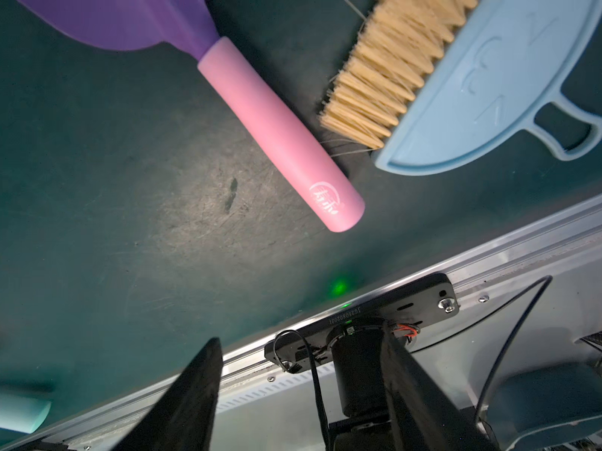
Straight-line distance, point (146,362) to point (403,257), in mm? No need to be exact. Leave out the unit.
280
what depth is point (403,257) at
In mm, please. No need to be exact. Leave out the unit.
215
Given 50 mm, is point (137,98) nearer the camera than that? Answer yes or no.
No.
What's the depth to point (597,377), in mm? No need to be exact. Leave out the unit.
386
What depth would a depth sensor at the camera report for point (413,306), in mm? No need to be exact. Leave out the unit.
258
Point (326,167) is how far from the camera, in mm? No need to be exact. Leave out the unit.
125
